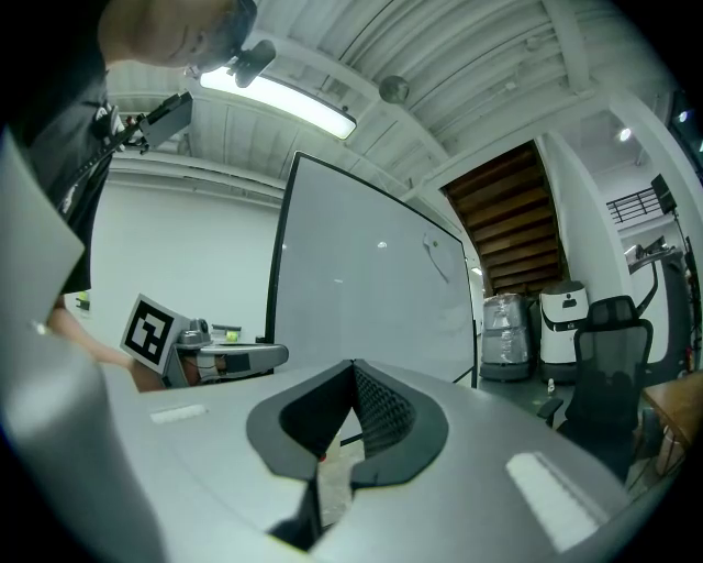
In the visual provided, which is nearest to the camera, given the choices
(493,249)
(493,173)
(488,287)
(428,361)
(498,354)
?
(428,361)

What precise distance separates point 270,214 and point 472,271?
4.246m

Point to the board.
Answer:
[364, 296]

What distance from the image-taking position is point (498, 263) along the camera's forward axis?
208.6 cm

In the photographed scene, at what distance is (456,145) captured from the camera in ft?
4.091

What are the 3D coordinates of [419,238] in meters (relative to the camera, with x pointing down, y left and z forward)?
(-0.191, -0.308, 0.732)

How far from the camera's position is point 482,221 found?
1824 millimetres

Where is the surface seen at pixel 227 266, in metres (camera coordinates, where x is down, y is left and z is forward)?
(-0.148, 1.505, 1.722)

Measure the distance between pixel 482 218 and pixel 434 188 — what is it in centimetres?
80.8

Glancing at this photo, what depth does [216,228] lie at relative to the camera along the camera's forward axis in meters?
1.694

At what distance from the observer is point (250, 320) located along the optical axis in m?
1.770

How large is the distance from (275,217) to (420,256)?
2.140 m

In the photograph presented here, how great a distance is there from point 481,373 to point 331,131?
3.129 meters

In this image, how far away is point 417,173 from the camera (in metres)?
1.786

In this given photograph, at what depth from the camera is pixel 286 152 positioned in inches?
58.64

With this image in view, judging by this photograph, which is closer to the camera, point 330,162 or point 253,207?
point 330,162

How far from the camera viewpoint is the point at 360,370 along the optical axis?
0.095 metres

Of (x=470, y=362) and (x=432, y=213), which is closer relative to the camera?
(x=470, y=362)
